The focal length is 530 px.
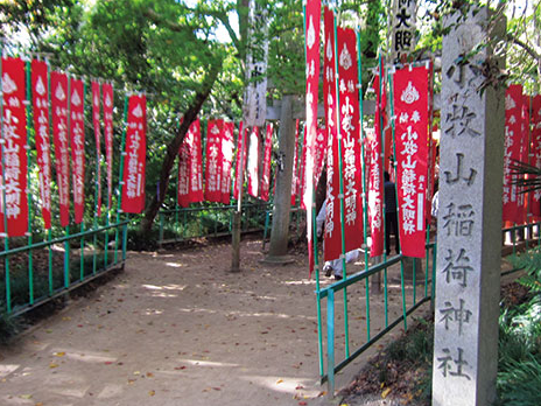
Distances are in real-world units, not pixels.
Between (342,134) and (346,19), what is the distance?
6412 millimetres

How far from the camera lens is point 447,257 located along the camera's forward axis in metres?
3.44

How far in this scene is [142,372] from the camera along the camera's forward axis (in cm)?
560

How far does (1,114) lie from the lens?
5.98m

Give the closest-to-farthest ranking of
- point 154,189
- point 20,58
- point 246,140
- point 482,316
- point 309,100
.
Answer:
point 482,316
point 309,100
point 20,58
point 246,140
point 154,189

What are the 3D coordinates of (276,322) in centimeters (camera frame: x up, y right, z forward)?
(-164, 9, 730)

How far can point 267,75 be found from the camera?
10026 millimetres

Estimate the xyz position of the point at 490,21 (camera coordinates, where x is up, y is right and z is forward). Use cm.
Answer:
(96, 117, 273)

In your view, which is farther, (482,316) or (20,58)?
(20,58)

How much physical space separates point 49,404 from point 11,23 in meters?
7.45

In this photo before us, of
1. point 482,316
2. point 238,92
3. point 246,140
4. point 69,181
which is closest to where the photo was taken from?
point 482,316

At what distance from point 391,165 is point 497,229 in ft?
20.0

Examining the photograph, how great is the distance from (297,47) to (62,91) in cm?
475

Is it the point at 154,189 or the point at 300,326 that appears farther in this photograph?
the point at 154,189

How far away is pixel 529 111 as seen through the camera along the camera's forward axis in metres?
7.67

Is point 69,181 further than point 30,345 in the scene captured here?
Yes

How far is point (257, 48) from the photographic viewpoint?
29.9 feet

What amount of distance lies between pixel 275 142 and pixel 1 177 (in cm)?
1503

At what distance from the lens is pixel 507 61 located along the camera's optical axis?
404 centimetres

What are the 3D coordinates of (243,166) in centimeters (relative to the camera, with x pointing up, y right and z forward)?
(80, -59, 1148)

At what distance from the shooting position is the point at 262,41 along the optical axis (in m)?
8.98

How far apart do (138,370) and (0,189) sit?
248 cm

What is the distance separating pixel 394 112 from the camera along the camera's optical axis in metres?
5.73
